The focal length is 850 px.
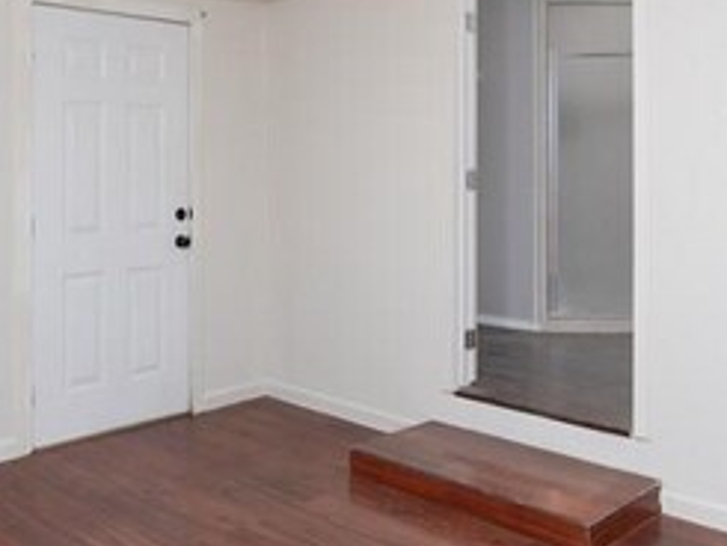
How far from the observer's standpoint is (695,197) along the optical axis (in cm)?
333

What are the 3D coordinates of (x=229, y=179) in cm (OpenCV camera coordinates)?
(-73, -51, 451)

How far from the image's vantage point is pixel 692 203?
334cm

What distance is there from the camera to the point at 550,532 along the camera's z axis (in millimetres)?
3173

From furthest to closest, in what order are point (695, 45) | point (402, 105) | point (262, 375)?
point (262, 375), point (402, 105), point (695, 45)

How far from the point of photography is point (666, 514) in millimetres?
3514

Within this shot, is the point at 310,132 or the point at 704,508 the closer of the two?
the point at 704,508

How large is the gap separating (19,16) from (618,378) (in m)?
3.43

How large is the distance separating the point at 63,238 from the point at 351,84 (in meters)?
1.62

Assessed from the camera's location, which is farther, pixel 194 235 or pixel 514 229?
pixel 514 229

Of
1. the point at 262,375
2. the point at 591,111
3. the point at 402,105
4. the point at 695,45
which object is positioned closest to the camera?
the point at 695,45

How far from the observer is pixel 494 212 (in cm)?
607

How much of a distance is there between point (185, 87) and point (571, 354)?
8.79ft

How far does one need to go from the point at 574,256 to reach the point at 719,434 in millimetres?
2730

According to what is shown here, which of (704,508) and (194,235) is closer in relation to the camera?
(704,508)

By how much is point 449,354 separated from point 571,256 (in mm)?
2225

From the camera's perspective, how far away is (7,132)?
344 centimetres

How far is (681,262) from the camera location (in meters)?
3.40

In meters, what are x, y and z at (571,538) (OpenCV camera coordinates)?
(0.63, 0.83, 3.12)

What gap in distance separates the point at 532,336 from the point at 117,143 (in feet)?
9.88

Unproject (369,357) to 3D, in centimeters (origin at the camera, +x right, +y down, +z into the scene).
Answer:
(-1, 39, 438)

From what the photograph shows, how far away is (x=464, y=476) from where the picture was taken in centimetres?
346

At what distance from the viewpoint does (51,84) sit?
360 centimetres
